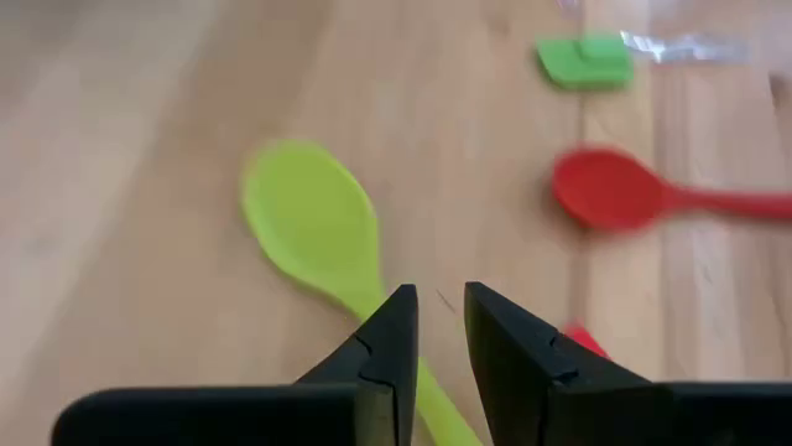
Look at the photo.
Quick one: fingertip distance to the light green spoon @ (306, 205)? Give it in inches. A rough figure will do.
3 inches

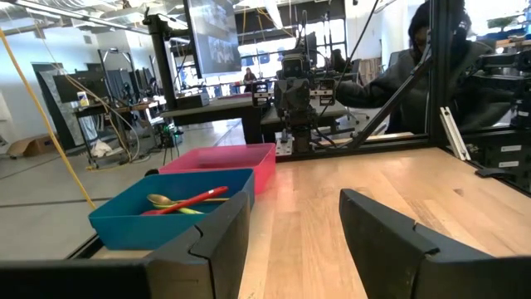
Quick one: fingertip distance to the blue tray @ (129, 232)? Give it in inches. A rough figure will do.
16 inches

